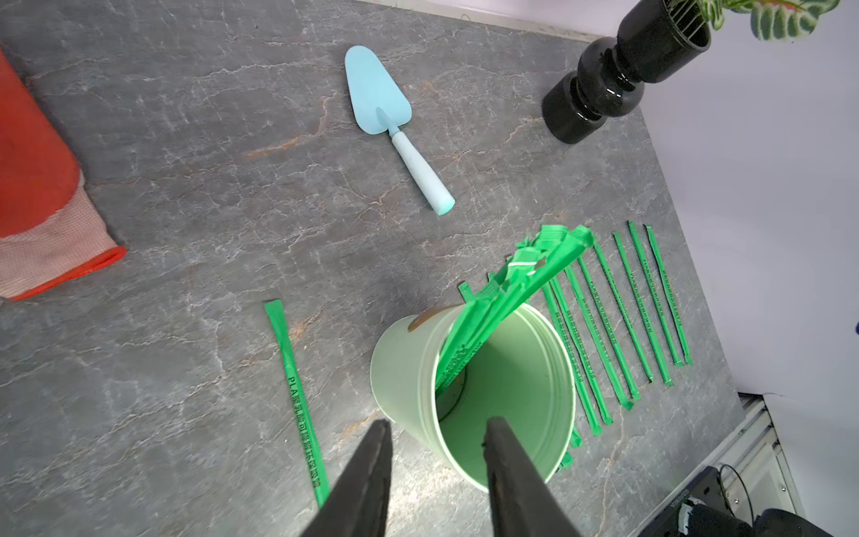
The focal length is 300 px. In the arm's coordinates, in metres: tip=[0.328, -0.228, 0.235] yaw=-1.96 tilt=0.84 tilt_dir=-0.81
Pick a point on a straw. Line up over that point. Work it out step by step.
Straw: pixel (273, 306)
Going straight down, the gripper lands at: (338, 382)
Gap right in the image ≈ -0.063 m
Gap up in the image ≈ 0.063 m
Image right, in the arm's axes = (cos(yaw), sin(yaw)) = (cos(-1.96), sin(-1.96)) = (-0.379, -0.925)
Image up, in the arm's axes = (-sin(yaw), cos(yaw)) = (0.925, -0.379)
Move = gap right × image right + gap up × image up = -0.063 × (-0.379, -0.925) + 0.063 × (0.925, -0.379) = (0.082, 0.034) m
Goal = tip + move = (0.328, -0.228) + (0.082, 0.034) = (0.410, -0.194) m
Length of the move = √(0.082² + 0.034²) = 0.089 m
Already lined up (within 0.02 m)? 0.089 ≥ 0.02, so no
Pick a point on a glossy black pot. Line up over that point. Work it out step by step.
Glossy black pot: pixel (663, 32)
Going straight down, the gripper lands at: (338, 382)
Gap right in the image ≈ 0.288 m
Gap up in the image ≈ 0.339 m
Image right, in the arm's axes = (cos(yaw), sin(yaw)) = (cos(-1.96), sin(-1.96)) = (-0.379, -0.925)
Image up, in the arm's axes = (-sin(yaw), cos(yaw)) = (0.925, -0.379)
Move = gap right × image right + gap up × image up = 0.288 × (-0.379, -0.925) + 0.339 × (0.925, -0.379) = (0.204, -0.395) m
Goal = tip + move = (0.328, -0.228) + (0.204, -0.395) = (0.532, -0.623) m
Length of the move = √(0.204² + (-0.395)²) = 0.445 m
Already lined up (within 0.02 m)? 0.445 ≥ 0.02, so no
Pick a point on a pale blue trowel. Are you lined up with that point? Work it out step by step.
Pale blue trowel: pixel (380, 103)
Going straight down, the gripper lands at: (338, 382)
Gap right in the image ≈ 0.020 m
Gap up in the image ≈ 0.288 m
Image right, in the arm's axes = (cos(yaw), sin(yaw)) = (cos(-1.96), sin(-1.96)) = (-0.379, -0.925)
Image up, in the arm's axes = (-sin(yaw), cos(yaw)) = (0.925, -0.379)
Move = gap right × image right + gap up × image up = 0.020 × (-0.379, -0.925) + 0.288 × (0.925, -0.379) = (0.259, -0.128) m
Goal = tip + move = (0.328, -0.228) + (0.259, -0.128) = (0.587, -0.356) m
Length of the move = √(0.259² + (-0.128)²) = 0.289 m
Lined up (within 0.02 m)? 0.289 ≥ 0.02, so no
